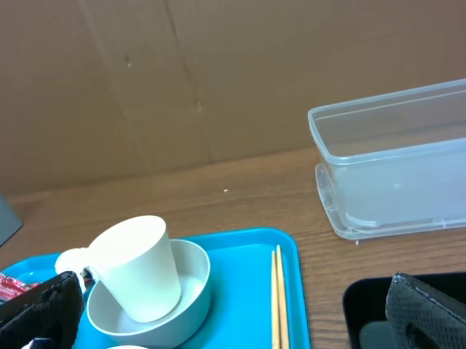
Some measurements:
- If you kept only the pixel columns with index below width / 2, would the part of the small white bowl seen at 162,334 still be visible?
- yes
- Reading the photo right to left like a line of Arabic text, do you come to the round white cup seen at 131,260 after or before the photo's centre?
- after
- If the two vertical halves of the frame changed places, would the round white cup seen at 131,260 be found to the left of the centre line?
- no
